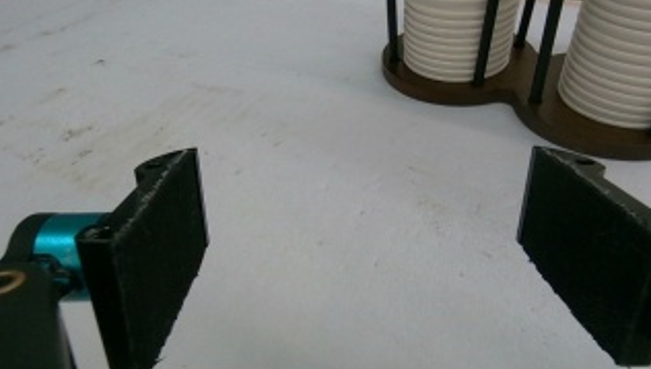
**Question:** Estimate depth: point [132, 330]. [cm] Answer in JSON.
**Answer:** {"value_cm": 7.6}

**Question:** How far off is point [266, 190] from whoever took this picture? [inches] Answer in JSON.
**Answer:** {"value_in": 9.7}

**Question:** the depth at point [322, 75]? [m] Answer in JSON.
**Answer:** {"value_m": 0.340}

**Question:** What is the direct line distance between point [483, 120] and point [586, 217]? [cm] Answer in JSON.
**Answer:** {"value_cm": 20.0}

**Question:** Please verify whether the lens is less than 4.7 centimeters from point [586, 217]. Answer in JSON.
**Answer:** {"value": false}

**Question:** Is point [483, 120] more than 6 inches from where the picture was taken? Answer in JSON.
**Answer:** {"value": true}

